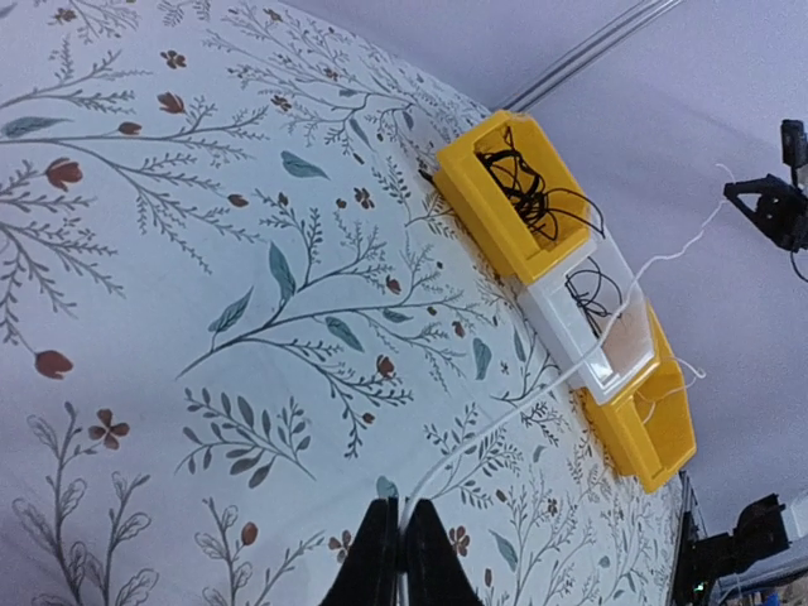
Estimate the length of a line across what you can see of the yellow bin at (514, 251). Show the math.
Actual size ≈ 11.7 cm
Edge pixels: (471, 132), (560, 259)
Apparent size = √((560 - 471)² + (259 - 132)²) = 155 px
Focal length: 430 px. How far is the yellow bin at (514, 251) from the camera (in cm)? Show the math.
Distance from the camera = focal length · actual size / apparent size = 430 · 11.7 / 155 = 32.5 cm
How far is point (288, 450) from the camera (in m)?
0.147
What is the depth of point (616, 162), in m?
0.642
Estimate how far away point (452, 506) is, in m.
0.192
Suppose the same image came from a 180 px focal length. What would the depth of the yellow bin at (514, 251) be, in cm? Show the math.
Distance from the camera = focal length · actual size / apparent size = 180 · 11.7 / 155 = 13.6 cm
